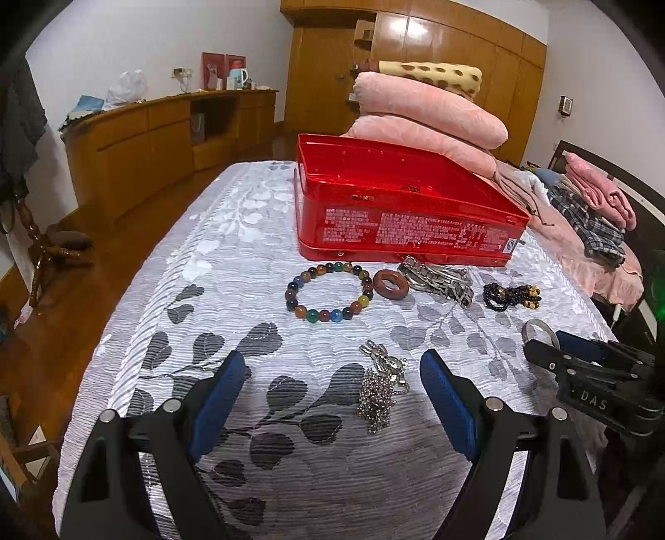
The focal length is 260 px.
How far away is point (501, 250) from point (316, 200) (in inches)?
8.24

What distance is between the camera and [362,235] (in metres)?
0.202

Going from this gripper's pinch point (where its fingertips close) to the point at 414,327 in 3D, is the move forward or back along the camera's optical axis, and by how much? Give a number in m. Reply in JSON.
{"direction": "forward", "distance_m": 0.042}

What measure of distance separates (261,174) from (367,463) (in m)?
0.388

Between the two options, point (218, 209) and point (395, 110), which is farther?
point (395, 110)

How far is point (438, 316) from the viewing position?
0.184 metres

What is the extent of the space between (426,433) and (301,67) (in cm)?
424.3

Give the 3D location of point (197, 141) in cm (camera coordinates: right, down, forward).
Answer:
(-99.7, -104.9, 147.8)

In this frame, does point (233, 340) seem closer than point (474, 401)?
No

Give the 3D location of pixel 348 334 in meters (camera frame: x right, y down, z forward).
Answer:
(0.010, 0.033, 0.161)

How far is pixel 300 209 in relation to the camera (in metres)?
0.208

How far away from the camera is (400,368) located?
14.5 cm

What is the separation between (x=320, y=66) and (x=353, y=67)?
50.6cm

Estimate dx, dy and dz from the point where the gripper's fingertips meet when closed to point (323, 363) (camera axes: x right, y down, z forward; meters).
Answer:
(-0.005, 0.012, 0.013)

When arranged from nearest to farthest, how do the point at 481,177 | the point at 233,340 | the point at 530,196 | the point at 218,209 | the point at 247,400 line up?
the point at 247,400 < the point at 233,340 < the point at 218,209 < the point at 530,196 < the point at 481,177

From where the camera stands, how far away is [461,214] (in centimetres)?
19.9

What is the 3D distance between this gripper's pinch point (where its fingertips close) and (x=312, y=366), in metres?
0.019

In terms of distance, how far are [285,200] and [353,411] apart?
0.820 feet

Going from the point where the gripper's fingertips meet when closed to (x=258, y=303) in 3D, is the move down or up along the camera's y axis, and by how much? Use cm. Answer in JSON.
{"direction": "up", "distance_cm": 2.1}

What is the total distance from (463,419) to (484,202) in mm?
322

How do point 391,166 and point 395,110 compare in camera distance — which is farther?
point 395,110

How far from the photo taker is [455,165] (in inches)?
13.57

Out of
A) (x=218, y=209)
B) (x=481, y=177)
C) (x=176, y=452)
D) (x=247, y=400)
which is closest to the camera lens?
(x=176, y=452)

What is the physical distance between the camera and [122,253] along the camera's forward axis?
912 millimetres

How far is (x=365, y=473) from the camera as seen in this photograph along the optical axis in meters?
0.097

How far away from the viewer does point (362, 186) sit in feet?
0.572

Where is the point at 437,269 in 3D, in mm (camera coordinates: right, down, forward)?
(101, -13, 232)
